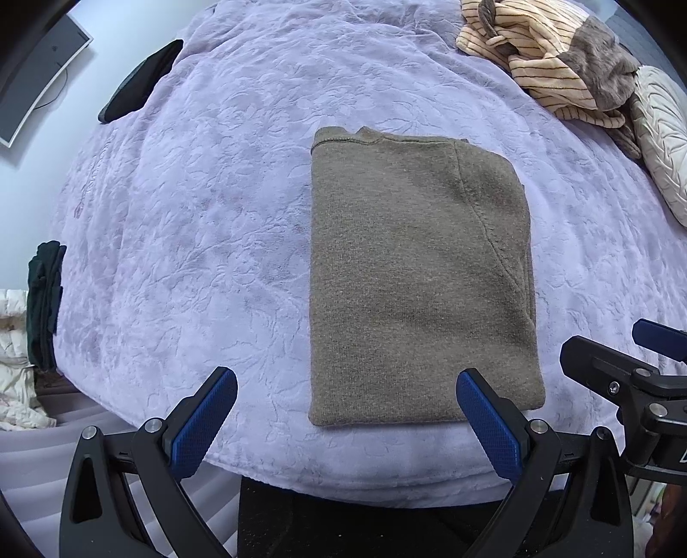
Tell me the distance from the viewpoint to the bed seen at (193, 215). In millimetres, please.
It's roughly 289 millimetres from the lens.
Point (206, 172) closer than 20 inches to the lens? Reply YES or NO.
YES
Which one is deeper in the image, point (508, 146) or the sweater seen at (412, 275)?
It would be point (508, 146).
